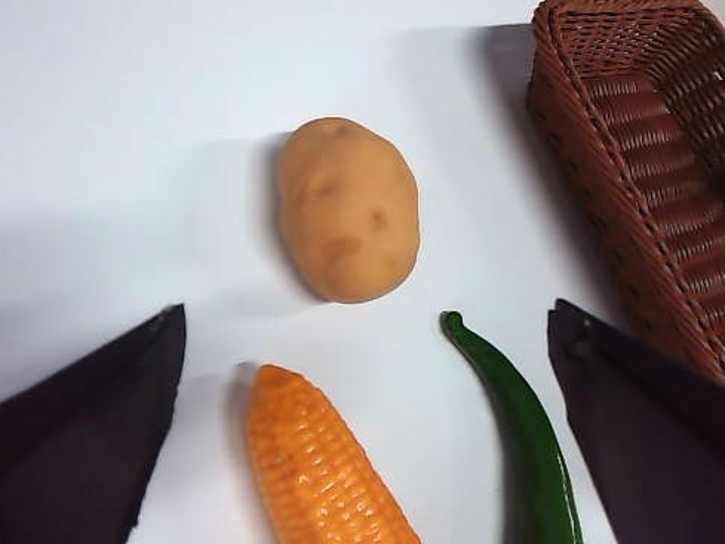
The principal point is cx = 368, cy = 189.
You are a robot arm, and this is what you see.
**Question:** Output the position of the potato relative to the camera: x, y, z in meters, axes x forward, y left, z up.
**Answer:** (0.290, 0.010, -0.010)

